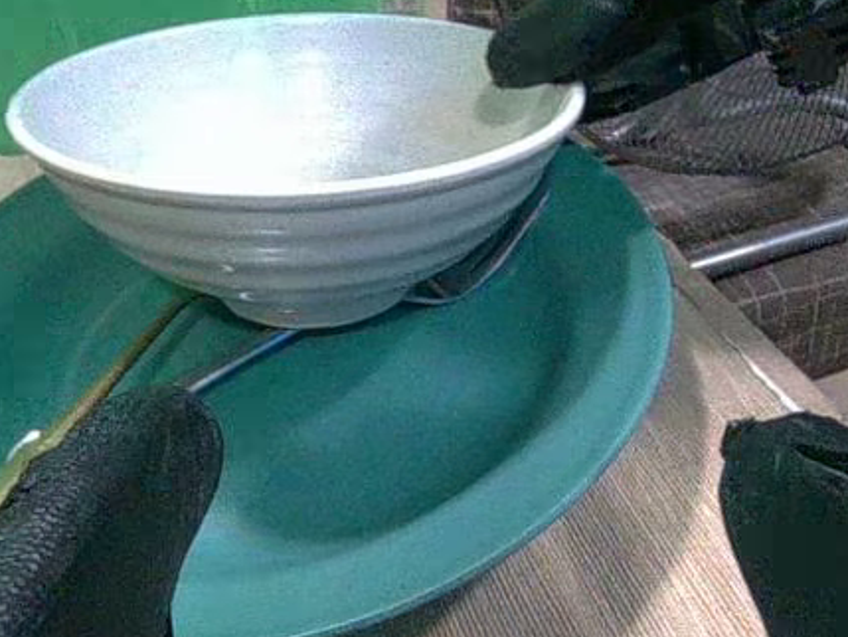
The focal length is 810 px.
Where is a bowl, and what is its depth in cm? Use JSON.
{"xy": [299, 163], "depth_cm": 26.3}
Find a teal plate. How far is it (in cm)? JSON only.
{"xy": [404, 446], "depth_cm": 20.8}
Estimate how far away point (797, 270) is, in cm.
65.6
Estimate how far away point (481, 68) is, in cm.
25.0
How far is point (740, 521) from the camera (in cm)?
9.6
